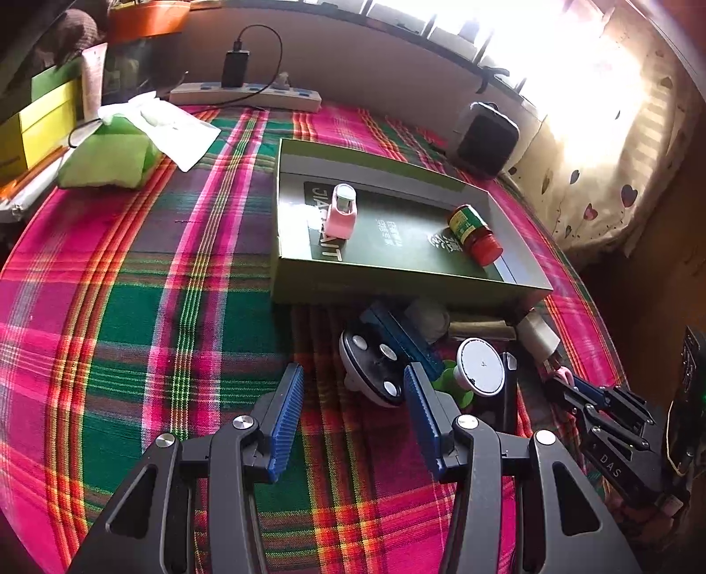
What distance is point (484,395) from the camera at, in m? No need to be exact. Estimated at 0.12 meters.
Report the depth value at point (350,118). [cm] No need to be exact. Its depth is about 40 centimeters.
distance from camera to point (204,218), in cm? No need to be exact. It's about 17 centimeters away.
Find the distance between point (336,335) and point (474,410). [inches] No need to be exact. roughly 4 inches
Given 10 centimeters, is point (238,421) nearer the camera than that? Yes
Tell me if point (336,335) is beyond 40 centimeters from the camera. No
